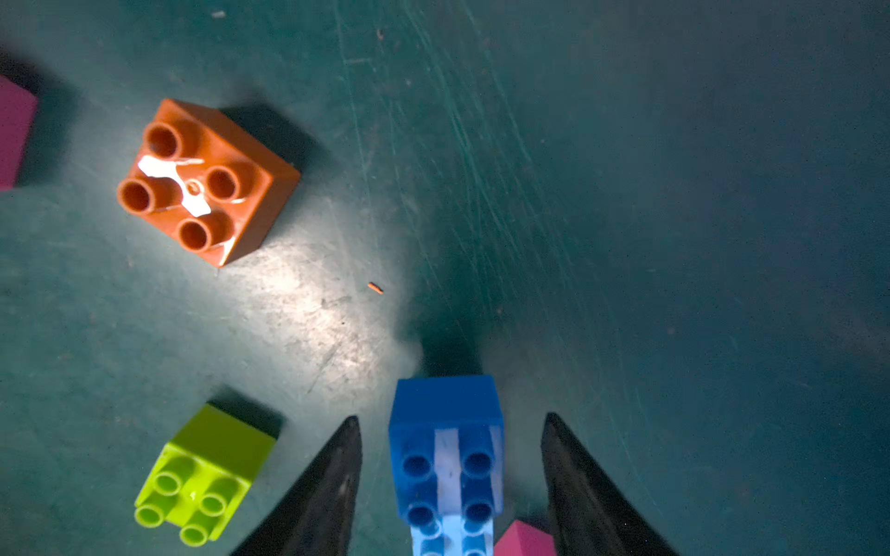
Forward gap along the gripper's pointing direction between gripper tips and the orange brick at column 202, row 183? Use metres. 0.026 metres
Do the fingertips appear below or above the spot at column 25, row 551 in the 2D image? Above
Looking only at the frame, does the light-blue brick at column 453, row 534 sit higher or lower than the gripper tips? Lower
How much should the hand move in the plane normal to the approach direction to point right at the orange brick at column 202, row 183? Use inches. 2.8 inches to the left, then 2.7 inches up
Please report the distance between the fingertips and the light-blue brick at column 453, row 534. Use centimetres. 2.5 centimetres
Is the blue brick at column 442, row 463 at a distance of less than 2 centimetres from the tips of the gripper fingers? Yep
